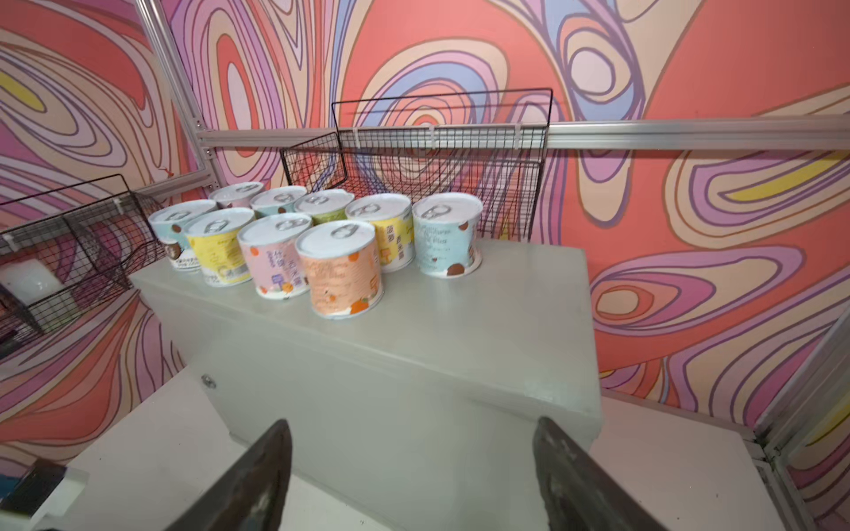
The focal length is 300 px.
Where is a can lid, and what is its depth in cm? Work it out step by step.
Position in the image: (338, 238)
Edges: (296, 247), (375, 230)
Span in the image = √((375 - 296)² + (247 - 230)²) = 81 px
Physical span ≈ 7.3 cm
Depth = focal length × physical span / span in the image = 300 × 7.3 / 81 = 27.0 cm
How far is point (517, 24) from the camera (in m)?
0.419
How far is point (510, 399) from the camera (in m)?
0.204
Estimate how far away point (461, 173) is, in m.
0.548
